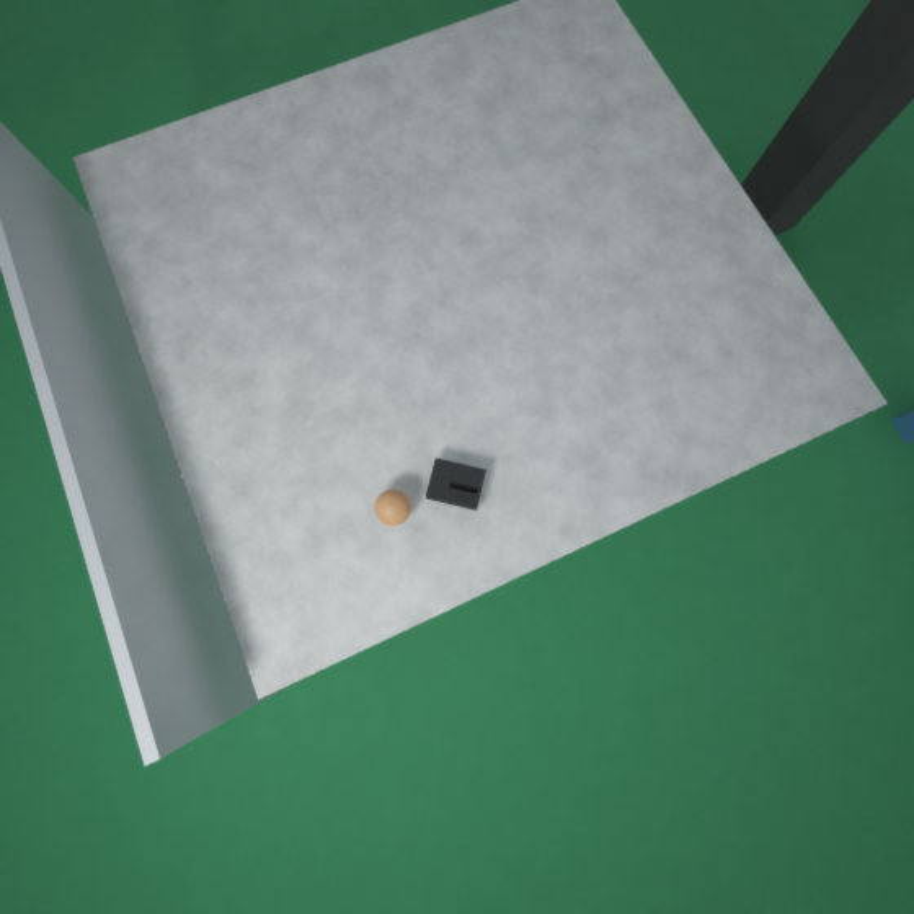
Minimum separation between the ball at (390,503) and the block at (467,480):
0.028 metres
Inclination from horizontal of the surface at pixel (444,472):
0 deg
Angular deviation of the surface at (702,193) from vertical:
90 deg
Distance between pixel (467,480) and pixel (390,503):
0.141 metres
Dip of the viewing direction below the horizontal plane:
76 deg
